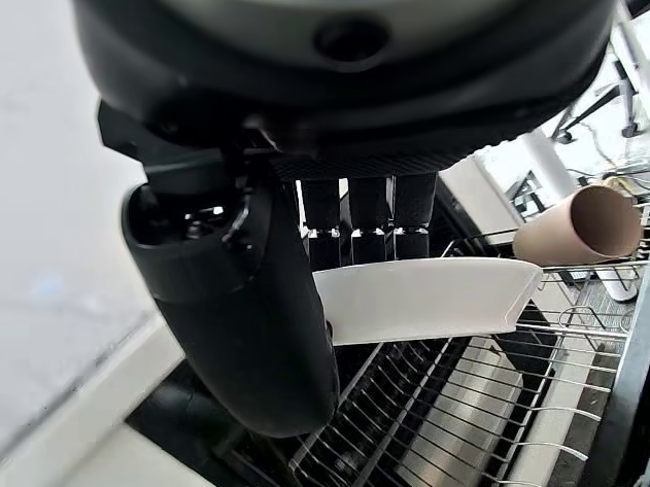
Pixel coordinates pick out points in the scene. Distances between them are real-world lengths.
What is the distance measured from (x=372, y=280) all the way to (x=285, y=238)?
58 mm

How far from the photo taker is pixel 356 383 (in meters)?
0.409

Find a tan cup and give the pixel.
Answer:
(579,229)

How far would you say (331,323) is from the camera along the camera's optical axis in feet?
0.378

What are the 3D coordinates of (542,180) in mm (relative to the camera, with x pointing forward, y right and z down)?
(639, 443, -128)

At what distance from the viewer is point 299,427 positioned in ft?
0.269

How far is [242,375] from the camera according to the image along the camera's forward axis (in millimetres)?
67

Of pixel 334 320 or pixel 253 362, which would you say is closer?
pixel 253 362

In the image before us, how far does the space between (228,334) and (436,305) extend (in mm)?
87

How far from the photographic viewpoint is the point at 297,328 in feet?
0.216

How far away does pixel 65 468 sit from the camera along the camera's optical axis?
9.42 inches

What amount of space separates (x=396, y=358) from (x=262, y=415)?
0.400 m

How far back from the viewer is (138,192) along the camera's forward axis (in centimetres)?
5.6

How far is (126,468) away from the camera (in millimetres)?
274

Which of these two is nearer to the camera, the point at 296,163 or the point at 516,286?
the point at 296,163

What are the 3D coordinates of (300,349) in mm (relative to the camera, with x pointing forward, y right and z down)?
(68, -6, 23)

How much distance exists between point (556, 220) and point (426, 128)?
0.357 metres

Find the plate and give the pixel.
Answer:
[430, 300]

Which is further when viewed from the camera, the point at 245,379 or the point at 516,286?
the point at 516,286
